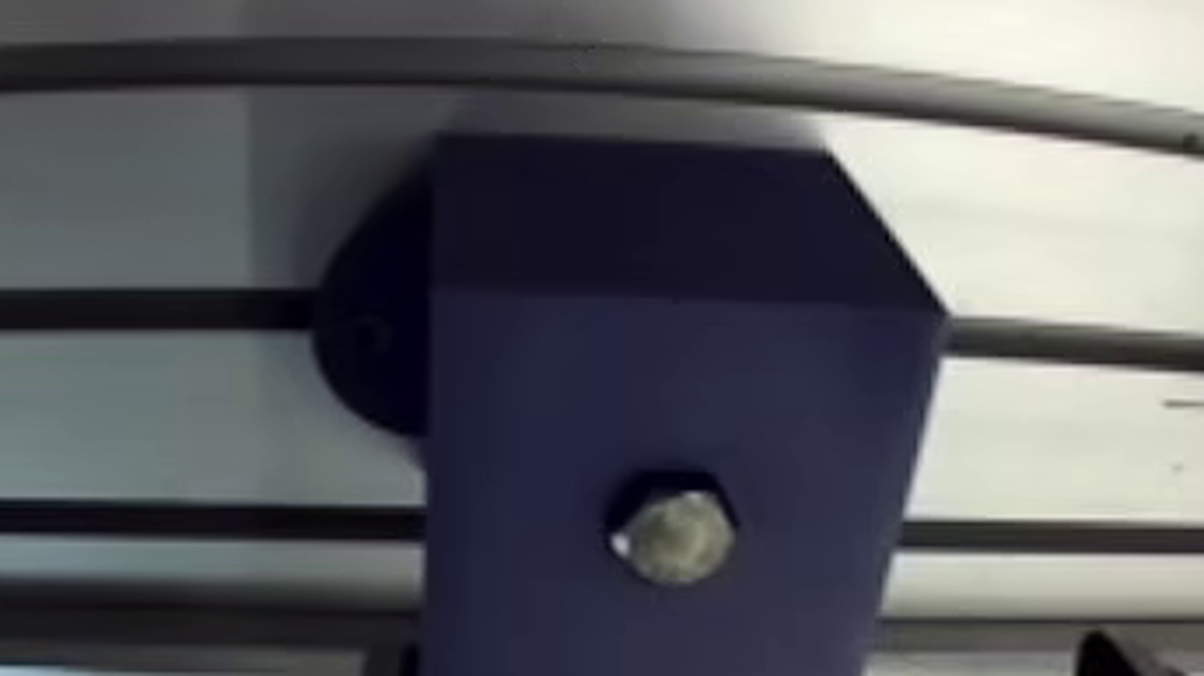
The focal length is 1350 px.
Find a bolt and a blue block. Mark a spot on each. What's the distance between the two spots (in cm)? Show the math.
Bolt: at (670, 523), depth ~ 19.8 cm
Blue block: at (684, 313), depth ~ 18.4 cm
Difference across the image ~ 2.9 cm
Depth difference = 19.8 - 18.4 = 1.4 cm
Straight-line distance = sqrt(difference across the image**2 + depth difference**2) = sqrt(2.9**2 + 1.4**2) = 3.2 cm
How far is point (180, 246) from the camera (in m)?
0.246
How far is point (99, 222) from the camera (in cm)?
24.2
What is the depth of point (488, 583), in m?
0.207
